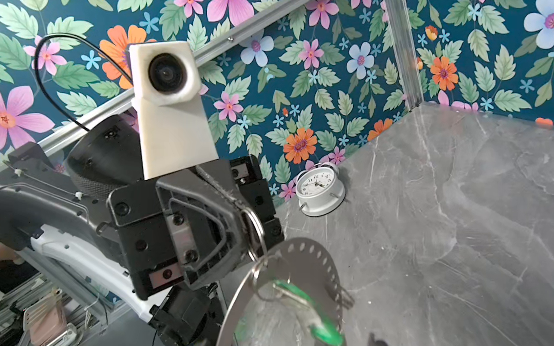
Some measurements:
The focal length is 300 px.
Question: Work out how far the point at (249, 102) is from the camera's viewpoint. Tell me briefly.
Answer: In this image, the depth of the point at (249, 102) is roughly 75.7 cm.

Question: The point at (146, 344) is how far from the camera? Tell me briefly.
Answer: In camera coordinates, the point at (146, 344) has a depth of 60.5 cm.

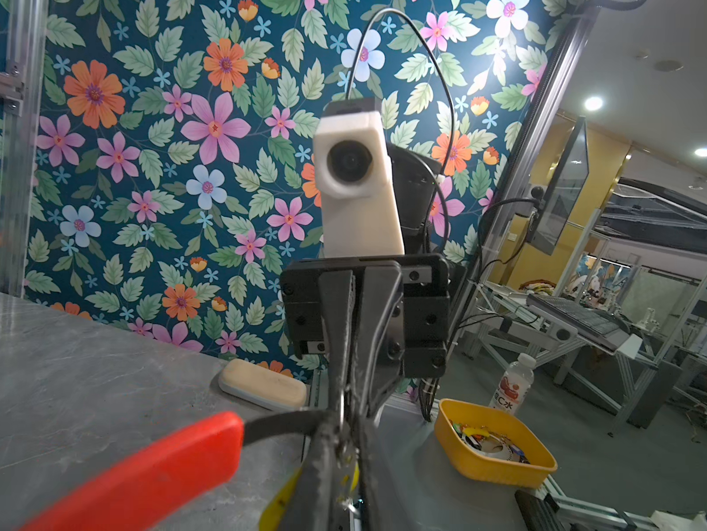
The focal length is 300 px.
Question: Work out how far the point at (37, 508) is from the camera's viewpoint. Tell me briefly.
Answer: In this image, the depth of the point at (37, 508) is roughly 32.5 cm.

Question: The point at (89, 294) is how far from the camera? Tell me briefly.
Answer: In camera coordinates, the point at (89, 294) has a depth of 69.1 cm.

